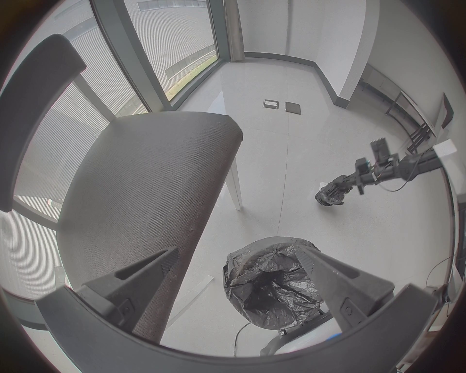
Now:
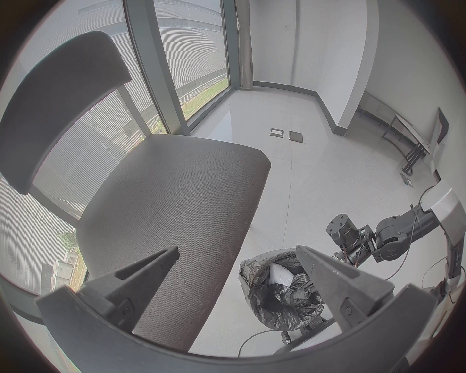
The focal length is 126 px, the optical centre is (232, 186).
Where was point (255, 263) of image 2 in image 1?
[241, 258]
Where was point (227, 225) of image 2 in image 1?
[167, 231]
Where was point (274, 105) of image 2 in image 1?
[268, 76]
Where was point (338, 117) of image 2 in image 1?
[339, 88]
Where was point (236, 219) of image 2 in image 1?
[181, 221]
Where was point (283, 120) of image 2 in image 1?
[278, 90]
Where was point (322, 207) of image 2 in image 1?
[323, 186]
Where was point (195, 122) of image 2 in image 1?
[180, 99]
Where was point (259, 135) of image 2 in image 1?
[251, 107]
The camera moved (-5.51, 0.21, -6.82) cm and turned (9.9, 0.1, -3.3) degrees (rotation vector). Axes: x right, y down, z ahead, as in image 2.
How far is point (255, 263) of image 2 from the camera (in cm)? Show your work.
In image 1: (241, 258)
Lens distortion: too large to triangulate
Estimated depth ≈ 31.6 cm
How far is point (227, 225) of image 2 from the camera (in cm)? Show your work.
In image 1: (167, 231)
Lens distortion: too large to triangulate
Estimated depth ≈ 16.5 cm
